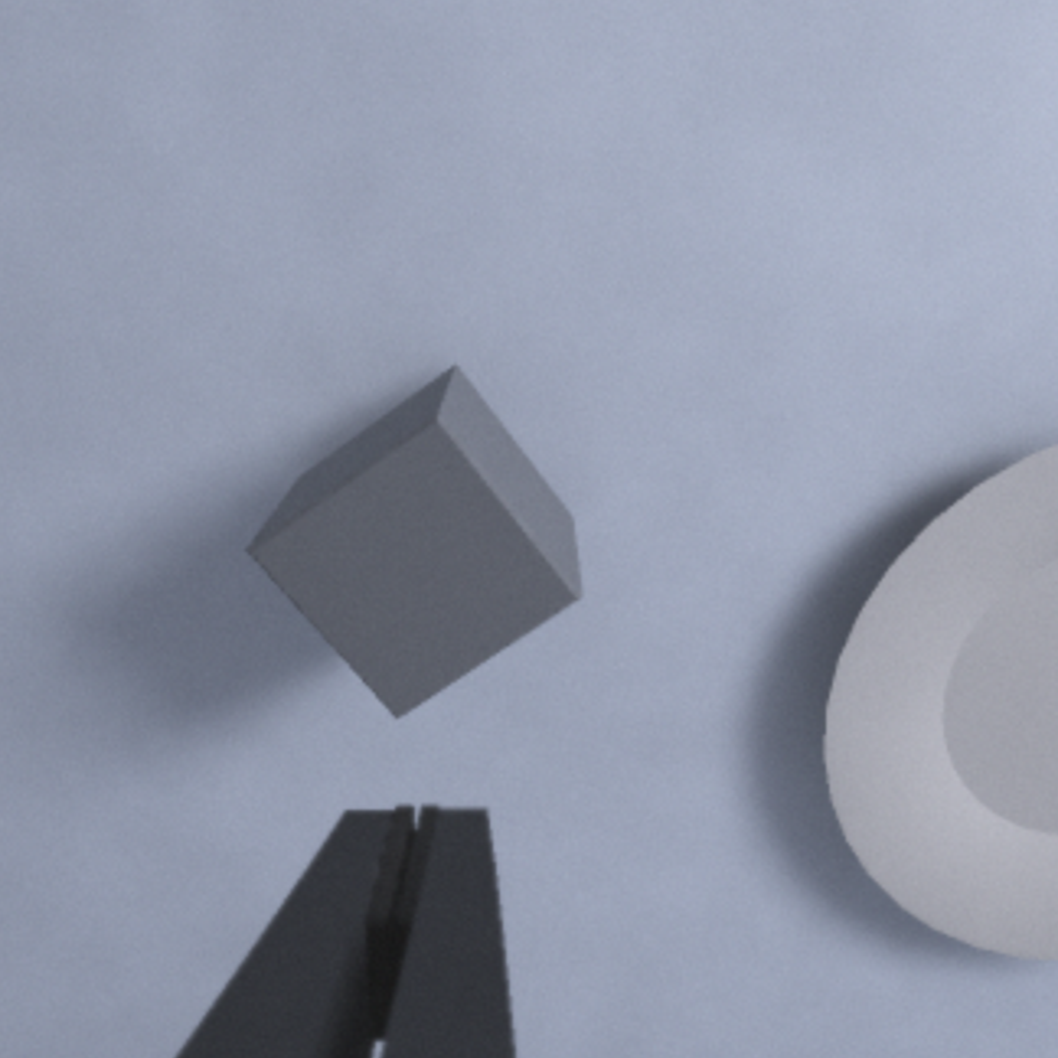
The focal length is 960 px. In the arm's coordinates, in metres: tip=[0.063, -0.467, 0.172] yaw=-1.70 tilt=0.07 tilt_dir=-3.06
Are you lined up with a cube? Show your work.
Cube: pixel (422, 543)
Spot straight below the gripper: (465, 570)
Offset right in the picture ≈ -0.009 m
Offset up in the picture ≈ 0.006 m
Picture right, in the arm's axes = (cos(yaw), sin(yaw)) = (cos(-1.70), sin(-1.70)) = (-0.129, -0.992)
Picture up, in the arm's axes = (-sin(yaw), cos(yaw)) = (0.992, -0.129)
Move = offset right * picture right + offset up * picture up = -0.009 * (-0.129, -0.992) + 0.006 * (0.992, -0.129) = (0.007, 0.008) m
New position = tip + move = (0.063, -0.467) + (0.007, 0.008) = (0.070, -0.459) m
Distance to move = sqrt(0.007^2 + 0.008^2) = 0.011 m
Lined up (within 0.02 m)? 0.011 < 0.02, so yes
